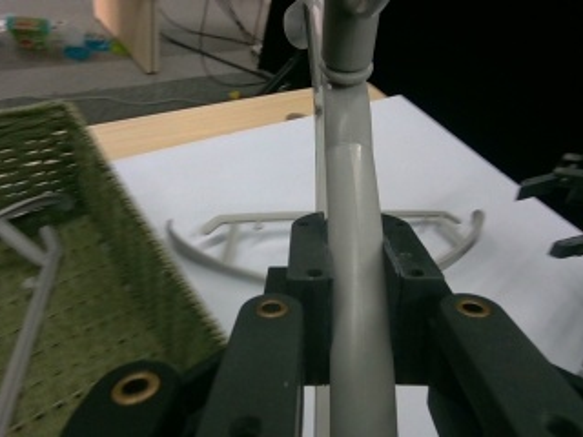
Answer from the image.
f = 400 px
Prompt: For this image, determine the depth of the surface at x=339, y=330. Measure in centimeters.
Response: About 8.4 cm from the camera.

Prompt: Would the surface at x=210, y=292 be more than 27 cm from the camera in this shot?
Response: Yes.

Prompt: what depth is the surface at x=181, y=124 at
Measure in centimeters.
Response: The depth is 58.1 cm.

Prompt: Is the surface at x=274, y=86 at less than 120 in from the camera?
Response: Yes.

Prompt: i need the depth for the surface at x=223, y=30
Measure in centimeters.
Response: 222.0 cm.

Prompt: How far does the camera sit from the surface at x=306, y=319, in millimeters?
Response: It's 81 mm away.

